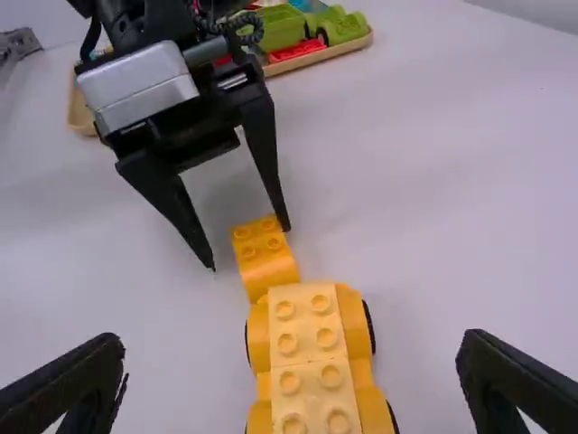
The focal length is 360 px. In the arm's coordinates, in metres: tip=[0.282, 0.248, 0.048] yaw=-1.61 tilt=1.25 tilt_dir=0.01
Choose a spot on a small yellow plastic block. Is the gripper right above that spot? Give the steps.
Small yellow plastic block: pixel (265, 259)
Where the gripper would land: (311, 411)
Gap right in the image ≈ -0.024 m
Gap up in the image ≈ 0.088 m
Image right, in the arm's axes = (cos(yaw), sin(yaw)) = (cos(-1.61), sin(-1.61)) = (-0.039, -0.999)
Image up, in the arm's axes = (-sin(yaw), cos(yaw)) = (0.999, -0.039)
Move = gap right × image right + gap up × image up = -0.024 × (-0.039, -0.999) + 0.088 × (0.999, -0.039) = (0.089, 0.021) m
Goal = tip + move = (0.282, 0.248) + (0.089, 0.021) = (0.371, 0.269) m
Distance to move = √(0.089² + 0.021²) = 0.091 m
Lined up (within 0.02 m)? 0.091 ≥ 0.02, so no
